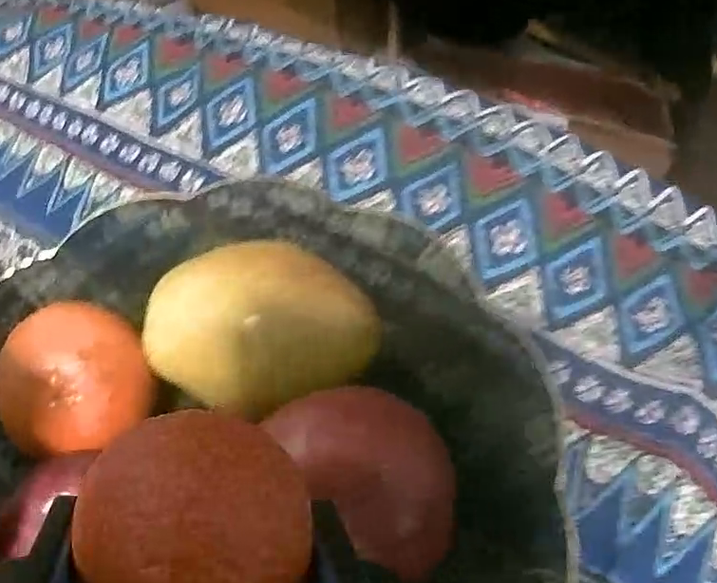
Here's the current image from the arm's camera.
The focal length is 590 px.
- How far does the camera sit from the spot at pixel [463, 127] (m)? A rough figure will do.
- The photo places the spot at pixel [463, 127] at a depth of 0.26 metres.
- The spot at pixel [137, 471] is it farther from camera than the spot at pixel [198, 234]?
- no
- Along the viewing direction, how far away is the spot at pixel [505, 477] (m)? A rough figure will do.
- The estimated depth of the spot at pixel [505, 477] from the camera is 0.17 metres.
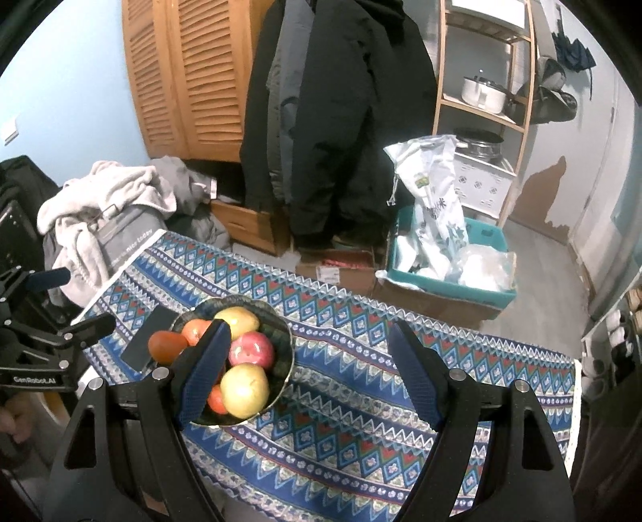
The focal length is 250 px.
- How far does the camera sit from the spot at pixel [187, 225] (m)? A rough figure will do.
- The photo places the spot at pixel [187, 225] at a depth of 0.90 metres.
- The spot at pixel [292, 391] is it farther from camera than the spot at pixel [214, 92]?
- no
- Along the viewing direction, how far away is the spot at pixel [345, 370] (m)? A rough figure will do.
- The estimated depth of the spot at pixel [345, 370] from the camera is 0.35 metres.
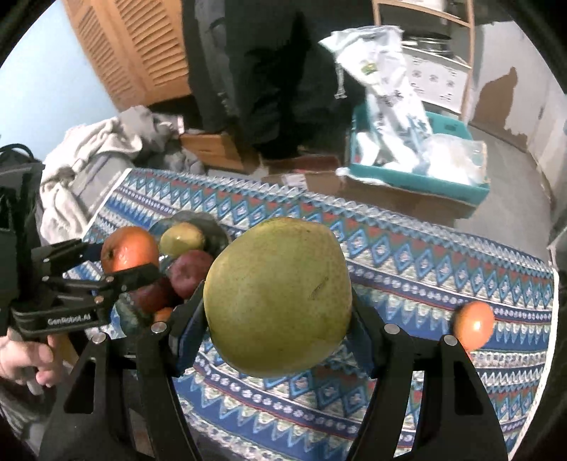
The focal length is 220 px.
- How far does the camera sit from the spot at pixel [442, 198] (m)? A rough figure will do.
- The photo places the spot at pixel [442, 198] at a depth of 0.37 metres.
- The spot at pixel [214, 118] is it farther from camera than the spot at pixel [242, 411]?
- yes
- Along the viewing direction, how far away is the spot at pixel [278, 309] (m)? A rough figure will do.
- The estimated depth of the spot at pixel [278, 309] from the camera is 0.08 metres.
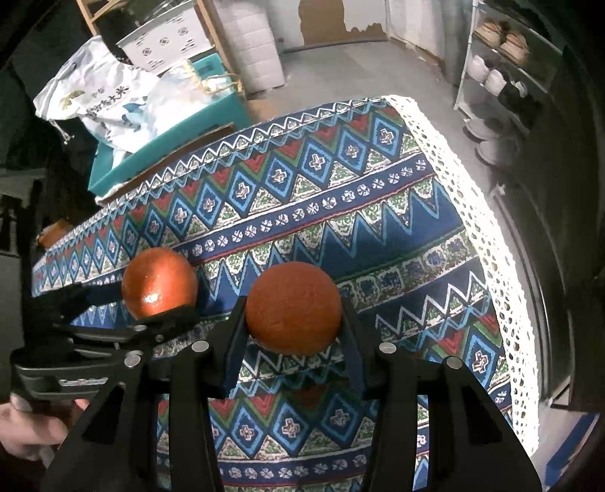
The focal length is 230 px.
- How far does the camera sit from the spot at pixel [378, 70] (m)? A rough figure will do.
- The photo places the spot at pixel [378, 70] at a depth of 0.84 metres.
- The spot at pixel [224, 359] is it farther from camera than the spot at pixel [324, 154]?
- no
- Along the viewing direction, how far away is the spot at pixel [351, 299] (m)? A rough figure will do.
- The estimated depth of the spot at pixel [351, 299] from the camera is 0.16 metres.
